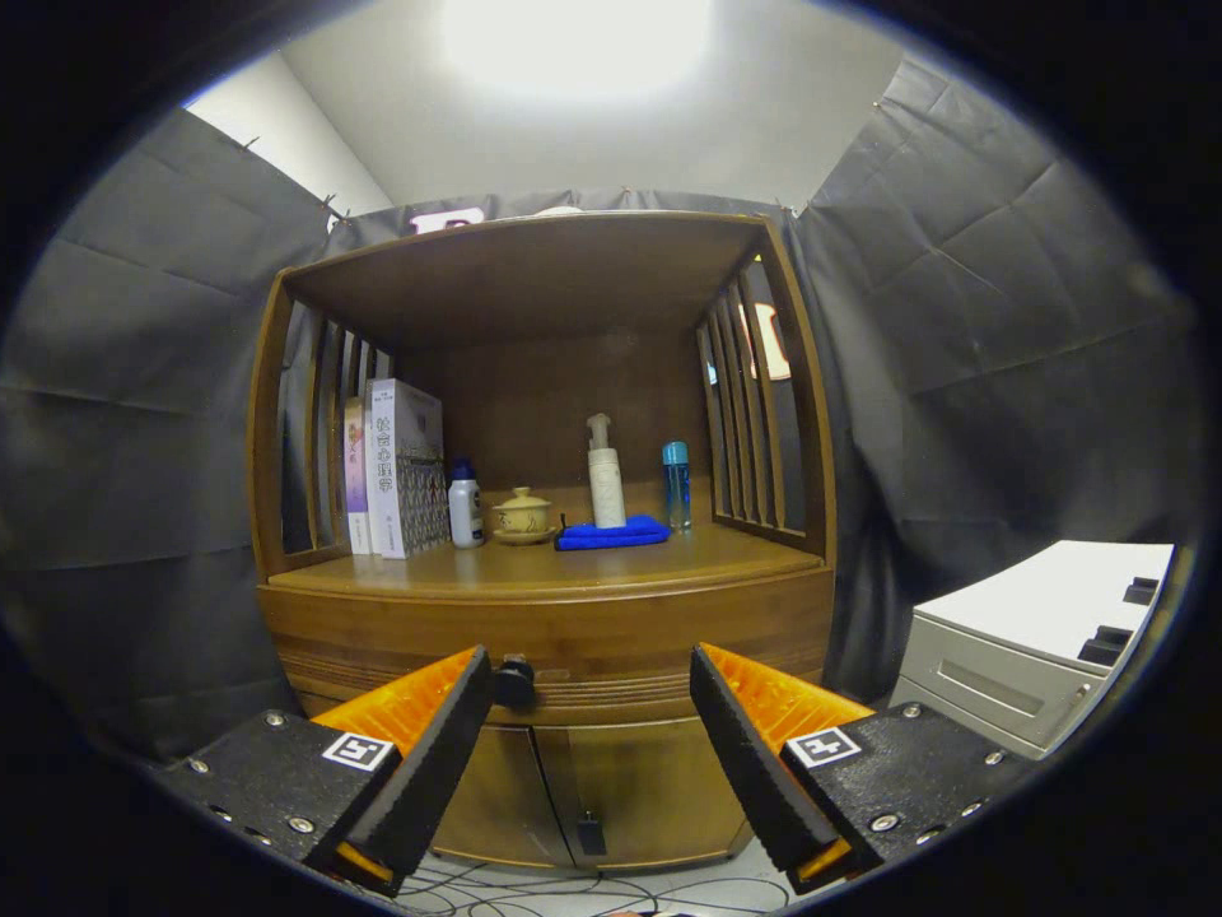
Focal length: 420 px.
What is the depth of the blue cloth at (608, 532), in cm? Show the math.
Physical size ≈ 12.8 cm
Opposite edges: (559, 538), (666, 527)
Apparent size = √((666 - 559)² + (538 - 527)²) = 108 px
Distance = focal length · physical size / apparent size = 420 · 12.8 / 108 = 49.8 cm
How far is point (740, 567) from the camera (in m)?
0.33
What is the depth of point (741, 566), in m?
0.34
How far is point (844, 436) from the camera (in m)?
1.08
